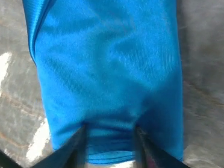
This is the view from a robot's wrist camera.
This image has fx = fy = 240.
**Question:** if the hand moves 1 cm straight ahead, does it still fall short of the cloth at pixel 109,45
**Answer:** Yes

